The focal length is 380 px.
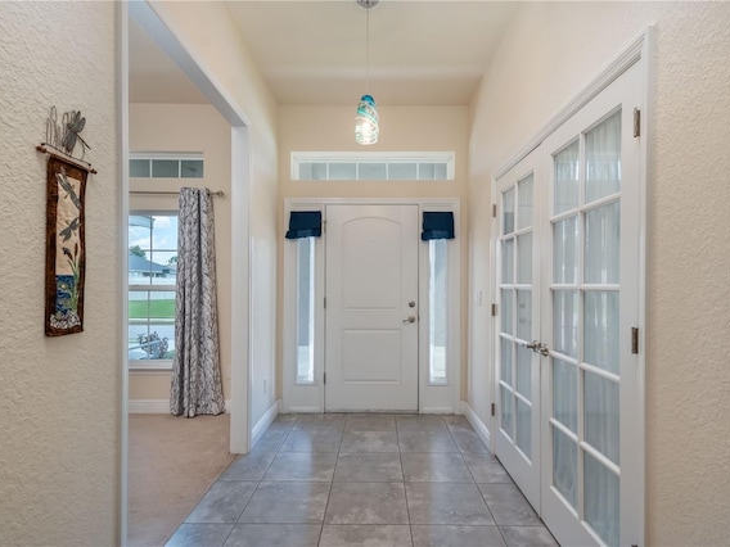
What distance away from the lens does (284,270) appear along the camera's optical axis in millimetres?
3649

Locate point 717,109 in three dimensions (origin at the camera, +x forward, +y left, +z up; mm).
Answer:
(999, -916, 426)

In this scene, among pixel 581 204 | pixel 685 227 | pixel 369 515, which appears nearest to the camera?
pixel 685 227

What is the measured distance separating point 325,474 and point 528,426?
51.0 inches

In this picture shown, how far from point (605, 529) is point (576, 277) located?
3.30 feet

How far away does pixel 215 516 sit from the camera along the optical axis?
2.05 m

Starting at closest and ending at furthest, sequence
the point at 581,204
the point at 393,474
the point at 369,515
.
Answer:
the point at 581,204
the point at 369,515
the point at 393,474

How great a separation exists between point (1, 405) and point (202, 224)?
9.51 ft

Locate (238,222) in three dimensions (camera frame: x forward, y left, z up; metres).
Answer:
(2.77, 0.91, 0.37)

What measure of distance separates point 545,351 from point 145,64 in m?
3.48

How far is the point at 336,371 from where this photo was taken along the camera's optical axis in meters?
3.68

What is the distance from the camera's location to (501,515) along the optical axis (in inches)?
81.1

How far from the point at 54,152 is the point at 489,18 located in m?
2.58

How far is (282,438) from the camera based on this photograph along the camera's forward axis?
306 cm

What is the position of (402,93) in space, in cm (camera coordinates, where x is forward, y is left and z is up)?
(345, -34, 162)

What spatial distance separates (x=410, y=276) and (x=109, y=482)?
279 centimetres

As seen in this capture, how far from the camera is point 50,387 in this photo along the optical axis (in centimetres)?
104

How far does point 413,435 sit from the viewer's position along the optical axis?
3125 millimetres

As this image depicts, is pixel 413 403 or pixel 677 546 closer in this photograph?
pixel 677 546

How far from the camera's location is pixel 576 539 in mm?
1680

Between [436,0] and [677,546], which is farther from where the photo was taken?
[436,0]

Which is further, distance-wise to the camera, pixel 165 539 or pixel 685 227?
pixel 165 539

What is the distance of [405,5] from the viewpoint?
2373mm
